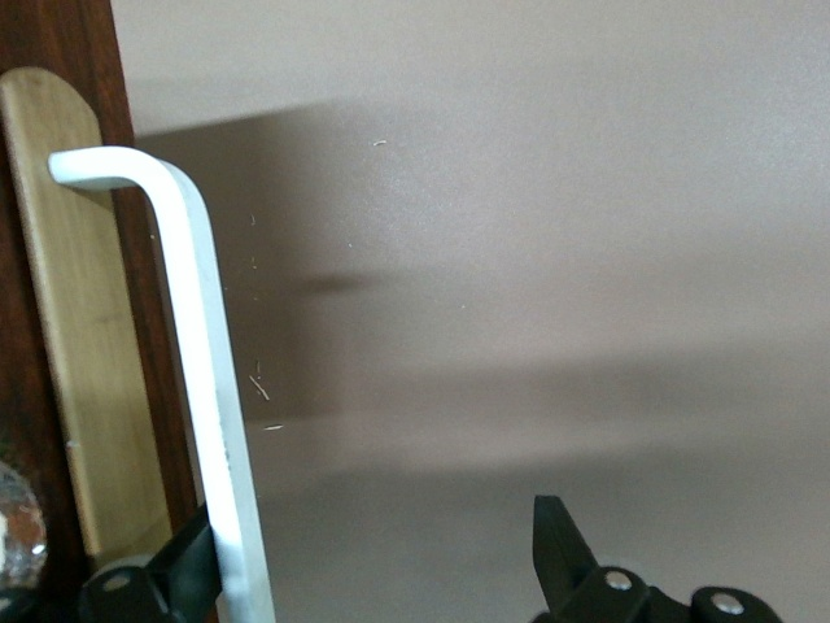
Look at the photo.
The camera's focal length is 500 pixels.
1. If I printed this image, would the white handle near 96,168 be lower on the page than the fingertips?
No
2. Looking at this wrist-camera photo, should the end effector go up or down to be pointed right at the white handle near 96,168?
Up
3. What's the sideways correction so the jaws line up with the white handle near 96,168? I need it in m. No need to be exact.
Left by 0.07m
